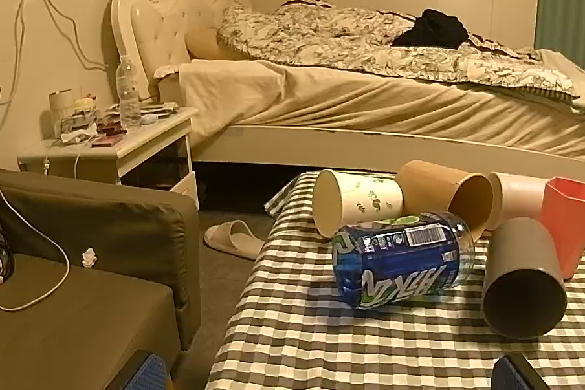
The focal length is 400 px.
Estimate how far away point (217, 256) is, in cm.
129.0
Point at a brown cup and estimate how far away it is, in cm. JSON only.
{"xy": [430, 186], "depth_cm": 39.6}
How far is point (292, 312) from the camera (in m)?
0.32
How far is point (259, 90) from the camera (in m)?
1.29
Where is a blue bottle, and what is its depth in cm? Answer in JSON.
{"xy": [383, 262], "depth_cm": 29.4}
